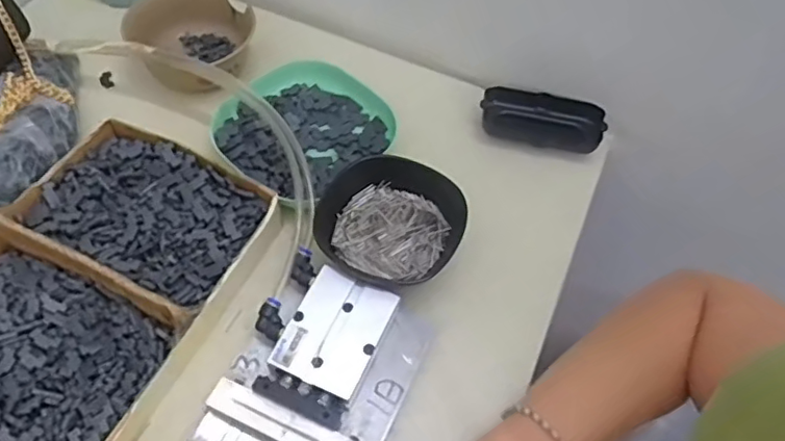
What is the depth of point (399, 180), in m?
0.459
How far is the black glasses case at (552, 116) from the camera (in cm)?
55.8
